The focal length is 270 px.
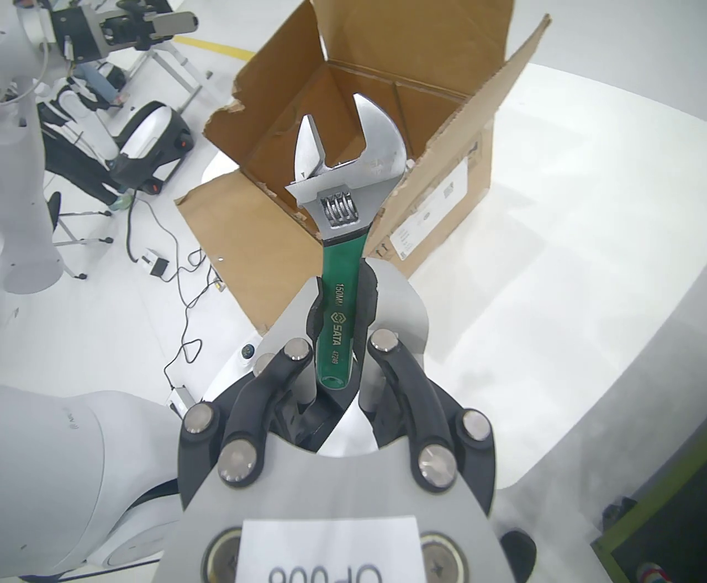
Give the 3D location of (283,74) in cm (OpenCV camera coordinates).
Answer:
(-8.8, -30.4, 37.8)

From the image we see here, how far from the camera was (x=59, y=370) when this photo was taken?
6.674 ft

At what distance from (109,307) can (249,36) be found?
8.282 ft

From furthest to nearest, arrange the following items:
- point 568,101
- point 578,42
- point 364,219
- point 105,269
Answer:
point 105,269, point 578,42, point 568,101, point 364,219

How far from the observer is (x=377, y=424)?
8.8cm

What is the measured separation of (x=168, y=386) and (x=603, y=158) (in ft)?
6.425

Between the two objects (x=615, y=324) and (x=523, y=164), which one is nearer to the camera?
(x=615, y=324)

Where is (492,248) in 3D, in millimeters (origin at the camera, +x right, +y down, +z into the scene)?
(225, -50, 391)

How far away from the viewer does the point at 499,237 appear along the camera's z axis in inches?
15.39

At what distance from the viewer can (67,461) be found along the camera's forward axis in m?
0.280

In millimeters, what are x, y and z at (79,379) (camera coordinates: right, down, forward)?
(-1981, 736, 1887)

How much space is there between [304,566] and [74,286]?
3.306 m

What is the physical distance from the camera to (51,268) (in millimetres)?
428

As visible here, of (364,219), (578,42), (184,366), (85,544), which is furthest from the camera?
(184,366)

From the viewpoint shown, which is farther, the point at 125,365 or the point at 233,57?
the point at 233,57

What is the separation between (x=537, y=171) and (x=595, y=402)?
1.077 feet

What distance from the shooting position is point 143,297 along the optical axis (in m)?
1.813

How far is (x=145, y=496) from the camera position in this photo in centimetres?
35.7

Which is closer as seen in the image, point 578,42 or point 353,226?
point 353,226

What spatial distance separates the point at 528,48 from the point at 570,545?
114.9 cm

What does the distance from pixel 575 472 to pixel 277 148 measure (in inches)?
44.61

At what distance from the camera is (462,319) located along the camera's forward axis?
38.4 centimetres

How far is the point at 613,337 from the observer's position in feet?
0.971
